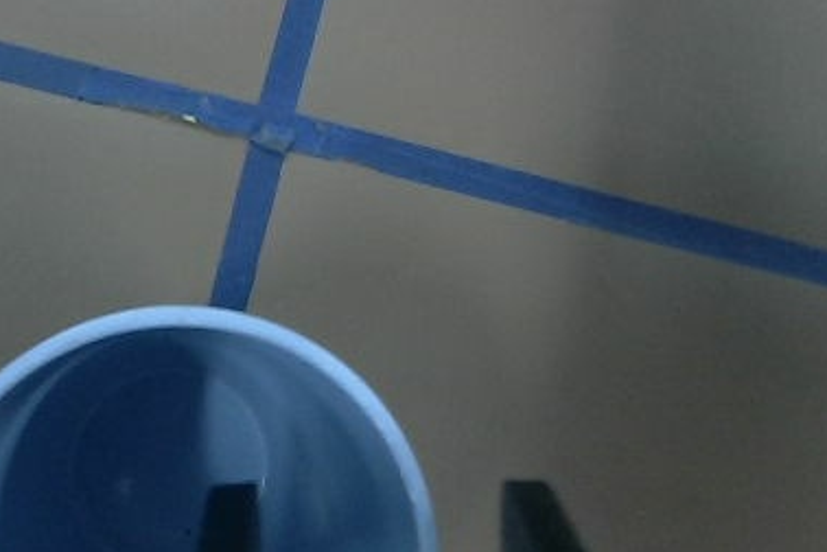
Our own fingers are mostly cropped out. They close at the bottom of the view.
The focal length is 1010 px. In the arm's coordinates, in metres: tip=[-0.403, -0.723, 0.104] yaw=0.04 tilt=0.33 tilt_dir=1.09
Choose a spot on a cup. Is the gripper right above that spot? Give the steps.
Cup: at (55, 509)
Going straight down, the gripper lands at: (344, 516)
Offset right in the picture ≈ -0.055 m
Offset up in the picture ≈ -0.004 m
Picture right, in the arm's axes = (cos(yaw), sin(yaw)) = (cos(0.04), sin(0.04)) = (0.999, 0.040)
Picture up, in the arm's axes = (-sin(yaw), cos(yaw)) = (-0.040, 0.999)
Move = offset right * picture right + offset up * picture up = -0.055 * (0.999, 0.040) + (-0.004) * (-0.040, 0.999) = (-0.055, -0.006) m
Target = tip + move = (-0.403, -0.723) + (-0.055, -0.006) = (-0.458, -0.729) m
Distance to move = sqrt((-0.055)^2 + (-0.006)^2) = 0.055 m
Lined up (within 0.02 m)? 0.055 >= 0.02, so no
